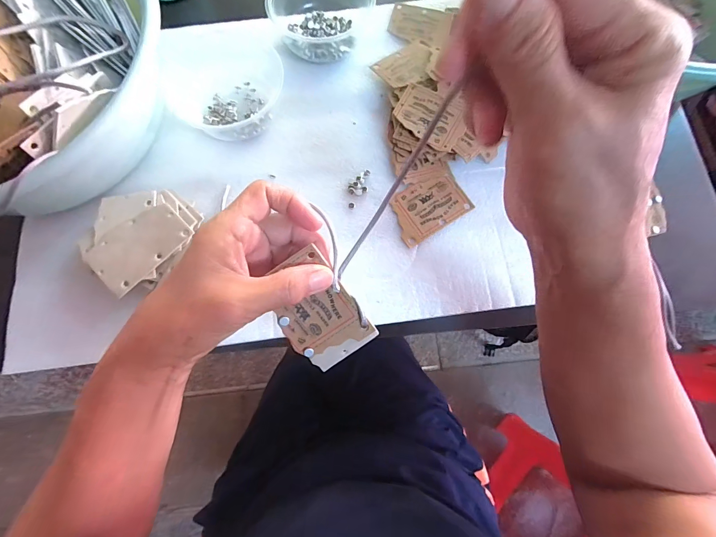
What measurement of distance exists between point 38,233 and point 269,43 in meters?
0.311

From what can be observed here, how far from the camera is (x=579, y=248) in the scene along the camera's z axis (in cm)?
14.7

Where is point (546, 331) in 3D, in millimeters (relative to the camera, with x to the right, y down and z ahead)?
(122, 41, 216)

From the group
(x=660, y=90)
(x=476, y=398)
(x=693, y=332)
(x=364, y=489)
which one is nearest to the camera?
(x=660, y=90)

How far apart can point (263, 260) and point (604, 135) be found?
198mm

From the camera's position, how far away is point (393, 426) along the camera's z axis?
42.3 centimetres

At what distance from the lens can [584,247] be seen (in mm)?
146

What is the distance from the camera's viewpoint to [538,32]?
112mm

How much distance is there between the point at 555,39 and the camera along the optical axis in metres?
0.113

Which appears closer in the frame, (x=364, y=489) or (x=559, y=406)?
(x=559, y=406)

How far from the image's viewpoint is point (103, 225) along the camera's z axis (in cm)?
30.9

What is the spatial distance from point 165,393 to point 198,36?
1.234 feet

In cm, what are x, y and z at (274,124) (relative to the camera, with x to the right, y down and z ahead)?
(-8.9, -15.4, 35.5)

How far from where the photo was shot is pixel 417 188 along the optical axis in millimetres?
336

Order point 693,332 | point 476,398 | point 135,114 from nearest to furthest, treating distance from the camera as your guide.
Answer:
point 135,114 < point 476,398 < point 693,332

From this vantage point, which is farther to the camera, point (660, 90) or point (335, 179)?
point (335, 179)

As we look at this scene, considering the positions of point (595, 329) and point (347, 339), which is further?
point (347, 339)

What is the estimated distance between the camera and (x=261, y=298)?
19.8 centimetres

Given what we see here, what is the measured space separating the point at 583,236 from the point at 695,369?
53.35 inches

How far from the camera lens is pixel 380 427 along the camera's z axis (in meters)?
0.423

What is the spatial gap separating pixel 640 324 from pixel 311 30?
417 millimetres

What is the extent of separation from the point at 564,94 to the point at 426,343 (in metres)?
0.994

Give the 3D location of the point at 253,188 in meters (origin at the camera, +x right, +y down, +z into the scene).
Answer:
(-0.066, -0.051, 0.211)
